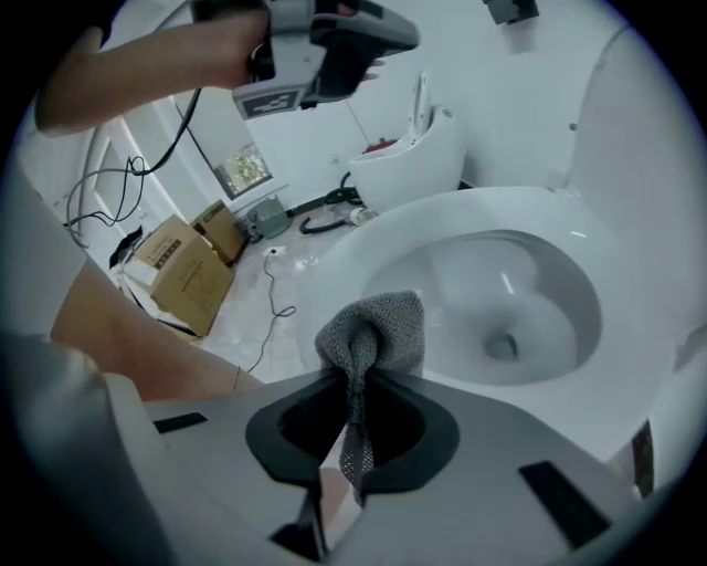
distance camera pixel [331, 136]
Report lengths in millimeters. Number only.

1235

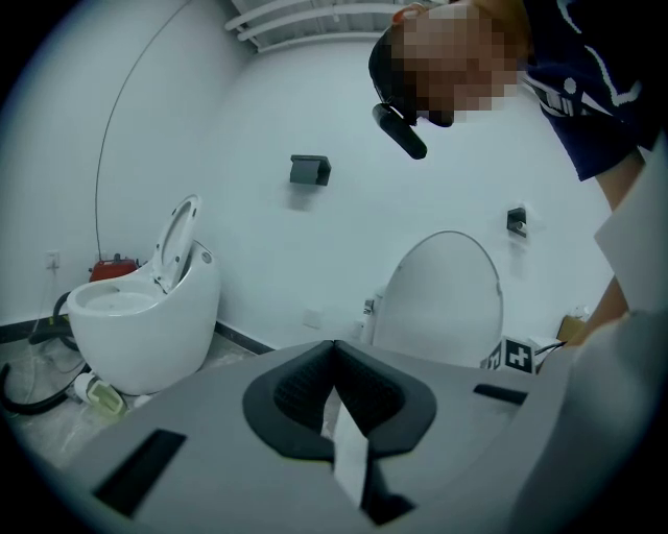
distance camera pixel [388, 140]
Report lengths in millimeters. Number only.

682

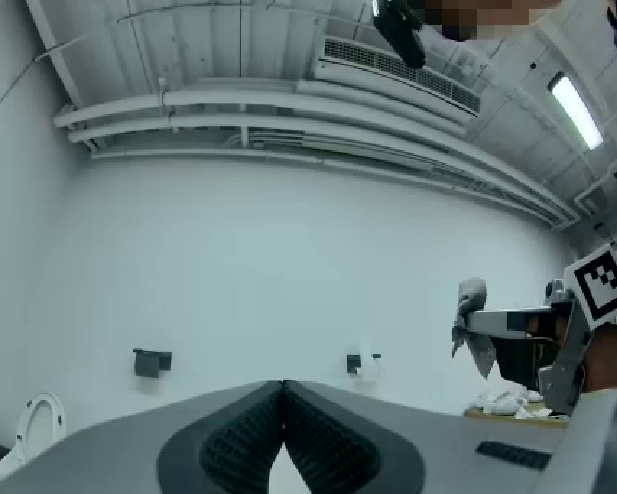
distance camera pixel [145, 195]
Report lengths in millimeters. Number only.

1408

